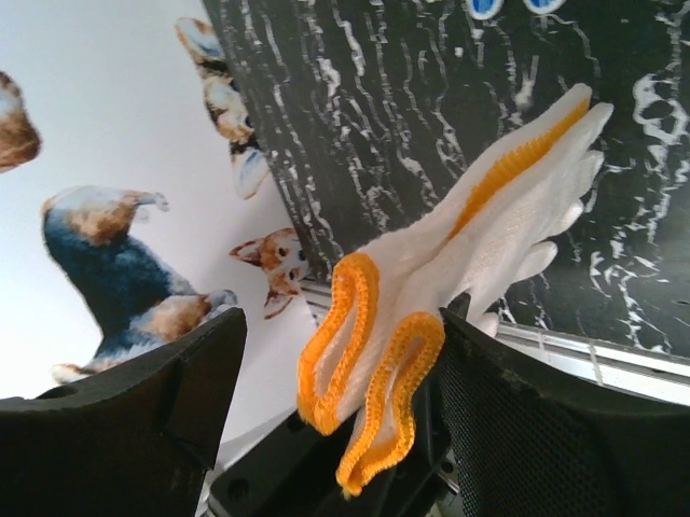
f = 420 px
Which is farther from the spot the photo was taken from, point 77,322 or point 142,369?
point 77,322

Depth estimate for point 265,172, please. A rough figure will do.
75 cm

Could you check if point 368,33 is closer to the camera than 19 cm? (yes/no)
no

Would you say point 232,365 sits under 7 cm away from the camera? (yes/no)
no

